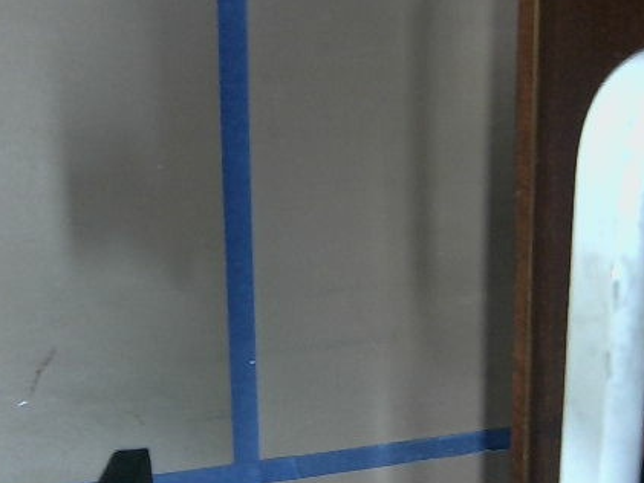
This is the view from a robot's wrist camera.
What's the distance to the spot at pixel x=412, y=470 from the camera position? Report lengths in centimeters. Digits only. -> 29.6
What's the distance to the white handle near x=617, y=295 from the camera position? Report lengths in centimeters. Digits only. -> 13.7
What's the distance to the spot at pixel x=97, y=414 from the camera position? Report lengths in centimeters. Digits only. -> 25.6
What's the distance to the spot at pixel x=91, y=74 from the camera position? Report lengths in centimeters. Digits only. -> 22.8
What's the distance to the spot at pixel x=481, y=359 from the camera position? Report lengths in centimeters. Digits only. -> 29.2
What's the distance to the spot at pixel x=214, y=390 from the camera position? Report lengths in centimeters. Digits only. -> 26.5
